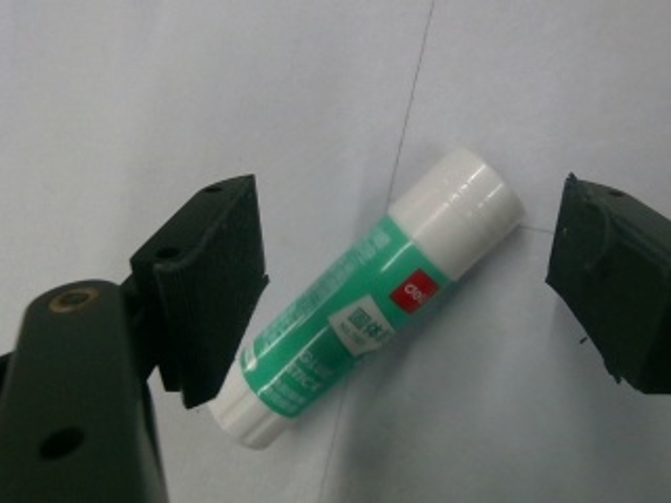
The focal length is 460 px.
[request] How wide should I open the fingers to get around the green glue stick?
[reply] 0.9 inches
[request] I'm curious how long the green glue stick is.
[reply] 3.8 inches
